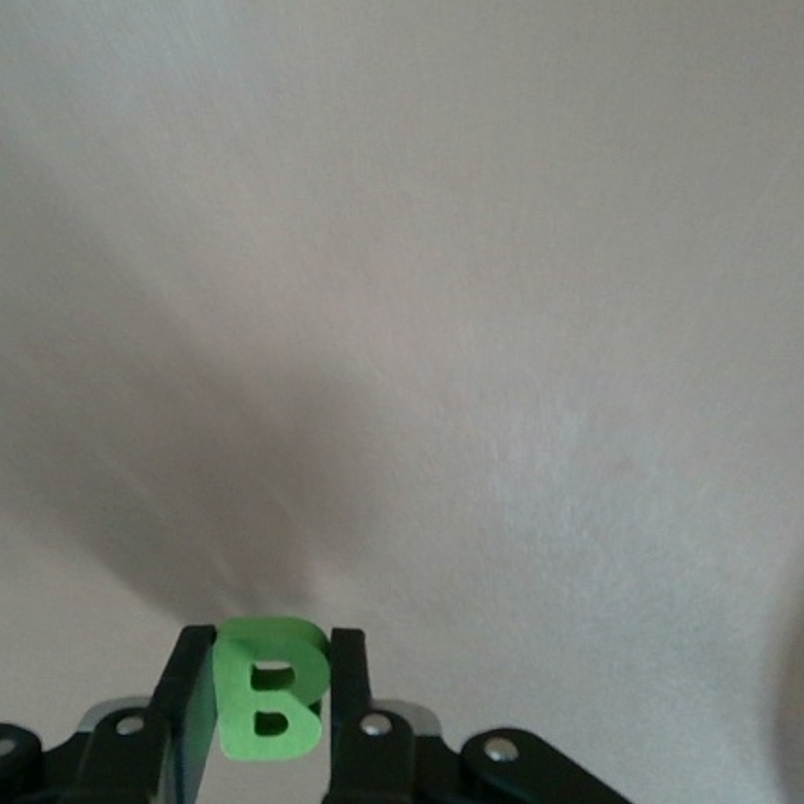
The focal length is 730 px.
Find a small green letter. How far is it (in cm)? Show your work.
Location: (270, 659)
Endpoints: (271, 617), (271, 760)
Apparent size = 760 − 617 = 143 px
Physical size ≈ 3.2 cm
Depth = focal length × physical size ÷ apparent size = 730 × 3.2 ÷ 143 = 16.3 cm
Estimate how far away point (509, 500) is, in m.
0.176
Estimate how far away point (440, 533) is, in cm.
17.8
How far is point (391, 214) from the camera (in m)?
0.159
